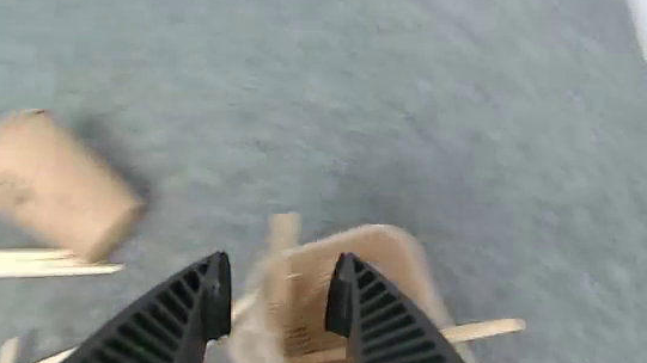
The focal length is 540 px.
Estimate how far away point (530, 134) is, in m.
0.46
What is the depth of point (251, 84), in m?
0.45
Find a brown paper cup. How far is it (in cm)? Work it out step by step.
Position in the image: (29, 170)
Edges: (19, 224), (86, 149)
Span in pixels = sqrt((86 - 19)^2 + (224 - 149)^2) = 101 px
True span ≈ 6.3 cm
Depth = focal length * true span / span in pixels = 540 * 6.3 / 101 = 33.7 cm
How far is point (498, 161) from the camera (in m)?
0.45
